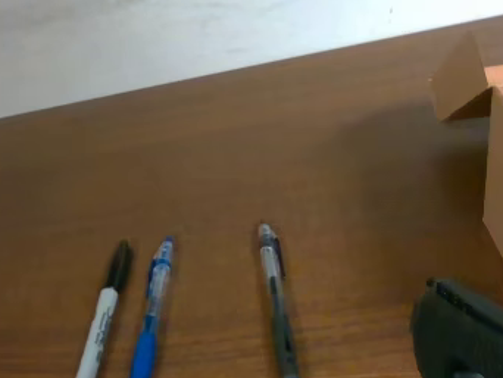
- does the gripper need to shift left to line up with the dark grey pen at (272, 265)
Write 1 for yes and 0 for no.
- 0
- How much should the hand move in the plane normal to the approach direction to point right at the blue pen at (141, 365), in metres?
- 0.027 m left and 0.166 m down
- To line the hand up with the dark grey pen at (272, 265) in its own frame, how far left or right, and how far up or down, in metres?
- 0.054 m right and 0.142 m down
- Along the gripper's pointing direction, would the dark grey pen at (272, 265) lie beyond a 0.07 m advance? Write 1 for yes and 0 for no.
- 1
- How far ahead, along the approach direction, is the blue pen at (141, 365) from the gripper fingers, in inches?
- 4.6 in
